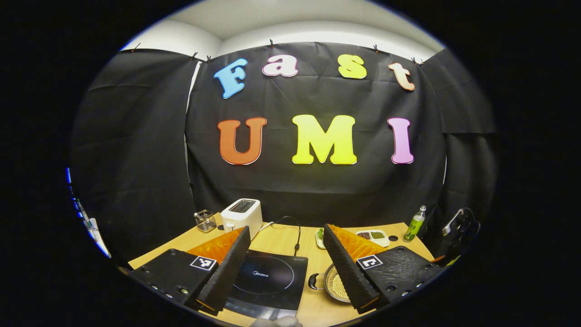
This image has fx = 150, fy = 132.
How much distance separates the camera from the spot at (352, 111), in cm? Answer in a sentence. Looking through the camera, the spot at (352, 111) is about 66.2 cm away.
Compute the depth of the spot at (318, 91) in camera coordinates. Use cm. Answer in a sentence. The estimated depth of the spot at (318, 91) from the camera is 67.3 cm.
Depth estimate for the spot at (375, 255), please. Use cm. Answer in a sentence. From the lens, the spot at (375, 255) is about 6.7 cm away.
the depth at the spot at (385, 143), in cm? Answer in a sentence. The spot at (385, 143) has a depth from the camera of 62.8 cm.
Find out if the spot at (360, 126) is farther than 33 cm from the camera Yes
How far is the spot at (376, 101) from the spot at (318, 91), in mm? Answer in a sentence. Measured in 3D, the distance from the spot at (376, 101) to the spot at (318, 91) is 335 mm.
